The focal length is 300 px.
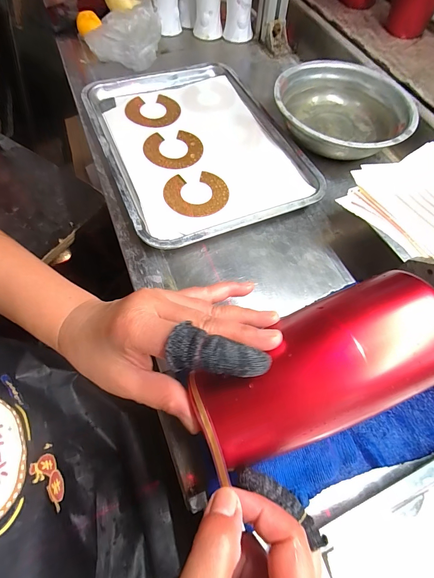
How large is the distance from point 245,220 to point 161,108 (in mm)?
268

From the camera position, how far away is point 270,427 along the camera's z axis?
19.1 centimetres

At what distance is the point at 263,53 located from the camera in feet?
1.931

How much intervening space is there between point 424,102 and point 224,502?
61.3 cm

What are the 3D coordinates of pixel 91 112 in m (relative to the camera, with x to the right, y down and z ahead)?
(-0.183, -0.257, 0.435)

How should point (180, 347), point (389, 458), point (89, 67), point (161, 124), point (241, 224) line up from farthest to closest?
1. point (89, 67)
2. point (161, 124)
3. point (241, 224)
4. point (389, 458)
5. point (180, 347)

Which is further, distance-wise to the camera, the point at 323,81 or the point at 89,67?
the point at 89,67

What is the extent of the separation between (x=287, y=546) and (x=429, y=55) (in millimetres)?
805

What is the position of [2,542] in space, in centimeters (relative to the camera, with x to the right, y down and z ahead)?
(-12.3, 14.5, 17.0)

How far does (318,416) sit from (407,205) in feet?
0.888

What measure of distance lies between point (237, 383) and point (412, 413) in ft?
0.652

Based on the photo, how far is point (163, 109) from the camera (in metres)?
0.476

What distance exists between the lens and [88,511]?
0.227m

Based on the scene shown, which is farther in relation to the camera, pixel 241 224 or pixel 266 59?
pixel 266 59

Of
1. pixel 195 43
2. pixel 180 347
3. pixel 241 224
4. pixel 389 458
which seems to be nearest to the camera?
pixel 180 347

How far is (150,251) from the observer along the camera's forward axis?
0.342m

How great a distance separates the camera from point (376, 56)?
0.546 metres

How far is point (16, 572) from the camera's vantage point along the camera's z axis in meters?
0.162

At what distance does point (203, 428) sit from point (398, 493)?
18.1 centimetres

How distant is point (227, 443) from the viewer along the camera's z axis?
19.2 cm

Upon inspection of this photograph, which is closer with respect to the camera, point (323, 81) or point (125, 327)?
point (125, 327)

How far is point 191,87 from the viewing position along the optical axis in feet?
1.668

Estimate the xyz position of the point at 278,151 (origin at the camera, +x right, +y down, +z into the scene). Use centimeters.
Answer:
(9.1, -20.4, 44.1)
